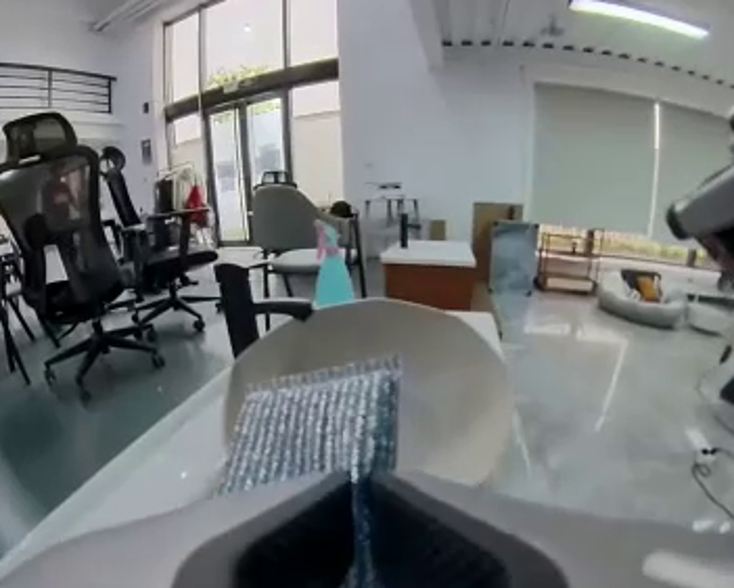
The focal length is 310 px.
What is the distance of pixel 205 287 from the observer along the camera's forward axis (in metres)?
2.860

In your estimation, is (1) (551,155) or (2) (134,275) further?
(1) (551,155)

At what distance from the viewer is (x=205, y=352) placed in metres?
1.561

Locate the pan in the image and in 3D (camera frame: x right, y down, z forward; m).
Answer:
[459,388], at (0.114, 0.116, 0.371)

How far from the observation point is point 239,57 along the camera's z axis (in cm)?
433.2

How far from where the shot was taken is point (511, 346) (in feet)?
7.449

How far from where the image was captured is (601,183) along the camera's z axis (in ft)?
11.466

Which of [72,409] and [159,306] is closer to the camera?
[72,409]

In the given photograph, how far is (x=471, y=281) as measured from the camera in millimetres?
1359

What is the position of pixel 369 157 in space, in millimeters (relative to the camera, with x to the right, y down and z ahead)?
(34, -1831, 4070)

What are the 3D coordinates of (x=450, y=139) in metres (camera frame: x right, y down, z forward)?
(1.068, -1.987, 3.774)

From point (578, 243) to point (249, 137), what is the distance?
516.6 centimetres

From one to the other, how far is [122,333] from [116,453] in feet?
3.079

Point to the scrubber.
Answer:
(310, 427)

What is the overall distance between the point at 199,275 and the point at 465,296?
3.116m

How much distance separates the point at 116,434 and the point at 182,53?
261.84 inches

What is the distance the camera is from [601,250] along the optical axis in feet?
12.267

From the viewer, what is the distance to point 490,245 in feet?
12.647

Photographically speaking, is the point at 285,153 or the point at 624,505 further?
the point at 285,153
